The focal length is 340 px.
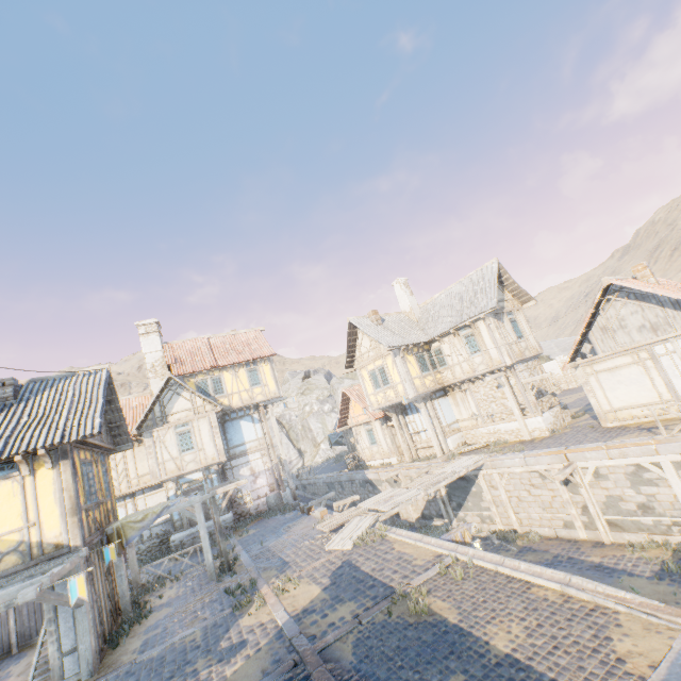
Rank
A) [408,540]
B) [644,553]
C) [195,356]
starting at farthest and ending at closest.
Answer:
[195,356], [644,553], [408,540]

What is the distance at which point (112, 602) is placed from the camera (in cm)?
1109

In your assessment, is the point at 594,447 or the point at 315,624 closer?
the point at 315,624

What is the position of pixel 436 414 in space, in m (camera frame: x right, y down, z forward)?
(5.98, 4.59, 21.16)

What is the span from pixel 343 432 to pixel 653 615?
28.9 m

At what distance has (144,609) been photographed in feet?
39.3

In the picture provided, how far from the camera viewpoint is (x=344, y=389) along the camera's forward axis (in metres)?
26.3

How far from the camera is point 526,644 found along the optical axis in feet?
16.9

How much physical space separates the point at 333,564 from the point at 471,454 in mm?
10356

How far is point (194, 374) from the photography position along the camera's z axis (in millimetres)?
22375

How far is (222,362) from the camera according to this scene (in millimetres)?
23219

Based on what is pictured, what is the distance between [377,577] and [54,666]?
835 centimetres

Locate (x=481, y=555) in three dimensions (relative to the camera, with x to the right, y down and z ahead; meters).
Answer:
(3.30, 5.05, 7.98)

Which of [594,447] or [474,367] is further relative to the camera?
[474,367]

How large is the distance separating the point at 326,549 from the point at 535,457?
947 cm

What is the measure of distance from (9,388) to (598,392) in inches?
914

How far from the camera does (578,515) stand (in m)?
13.5

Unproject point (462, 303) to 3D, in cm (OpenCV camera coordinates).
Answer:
(737, -222, 2061)

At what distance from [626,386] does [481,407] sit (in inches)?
283

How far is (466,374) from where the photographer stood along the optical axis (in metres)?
20.3

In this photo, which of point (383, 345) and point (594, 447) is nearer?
point (594, 447)

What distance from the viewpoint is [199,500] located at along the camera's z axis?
13258 mm

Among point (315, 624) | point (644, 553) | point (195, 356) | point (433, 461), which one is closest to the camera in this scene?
point (315, 624)
